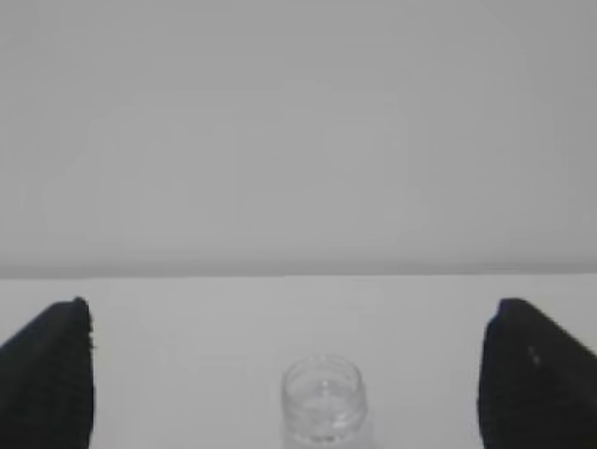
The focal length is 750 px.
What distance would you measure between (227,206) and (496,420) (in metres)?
0.512

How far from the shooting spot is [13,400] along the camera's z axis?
0.295ft

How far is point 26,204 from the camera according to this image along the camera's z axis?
637 millimetres

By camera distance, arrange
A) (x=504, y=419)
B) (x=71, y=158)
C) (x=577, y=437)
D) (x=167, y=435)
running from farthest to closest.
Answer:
1. (x=71, y=158)
2. (x=167, y=435)
3. (x=504, y=419)
4. (x=577, y=437)

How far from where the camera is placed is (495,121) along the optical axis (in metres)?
0.551

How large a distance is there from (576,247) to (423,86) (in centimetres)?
18.7

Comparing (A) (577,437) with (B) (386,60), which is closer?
(A) (577,437)

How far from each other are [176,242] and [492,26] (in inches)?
12.29

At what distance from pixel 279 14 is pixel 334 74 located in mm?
59

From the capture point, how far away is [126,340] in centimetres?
56.6

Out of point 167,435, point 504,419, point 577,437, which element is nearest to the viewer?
point 577,437

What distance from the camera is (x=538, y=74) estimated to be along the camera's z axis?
0.526 meters

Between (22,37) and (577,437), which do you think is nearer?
(577,437)

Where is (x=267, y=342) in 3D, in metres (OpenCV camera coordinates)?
(-0.023, 0.084, 0.547)

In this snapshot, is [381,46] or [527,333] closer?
[527,333]

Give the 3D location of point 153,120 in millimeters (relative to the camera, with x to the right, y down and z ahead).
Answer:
(-113, -81, 578)

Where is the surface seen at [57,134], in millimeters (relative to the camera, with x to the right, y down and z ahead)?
(-192, -72, 594)

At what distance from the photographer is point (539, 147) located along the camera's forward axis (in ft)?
1.834

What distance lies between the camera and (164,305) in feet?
1.965

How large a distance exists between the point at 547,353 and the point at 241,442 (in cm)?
39.5

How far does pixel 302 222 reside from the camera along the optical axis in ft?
2.030

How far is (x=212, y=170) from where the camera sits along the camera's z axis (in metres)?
0.600

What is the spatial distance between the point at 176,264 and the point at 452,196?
243 millimetres
